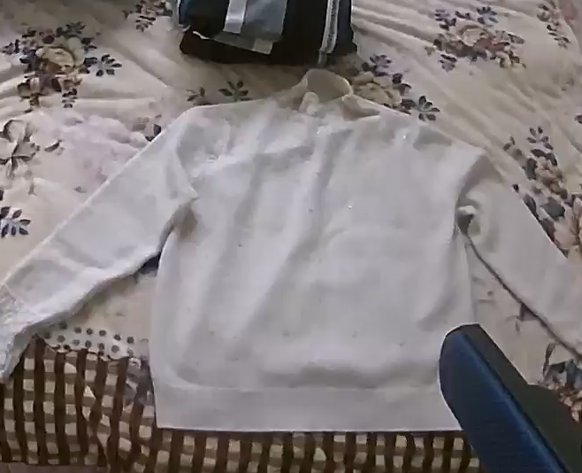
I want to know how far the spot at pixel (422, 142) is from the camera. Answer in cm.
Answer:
88.5
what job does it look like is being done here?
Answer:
probably folding clothes
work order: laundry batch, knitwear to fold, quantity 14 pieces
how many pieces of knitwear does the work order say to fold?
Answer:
the work order says 14 pieces.
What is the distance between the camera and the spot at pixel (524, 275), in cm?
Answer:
82.2
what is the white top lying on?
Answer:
a floral cover with a checked edge
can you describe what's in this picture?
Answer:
a white long-sleeved sweater is laid out flat on a cream cover with a floral print and a brown checked edge. a dark folded bundle that looks like fabric sits near the top. part of a dark blue and black gripper finger pokes in at the lower right.
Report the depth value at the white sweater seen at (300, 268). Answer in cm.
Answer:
77.0
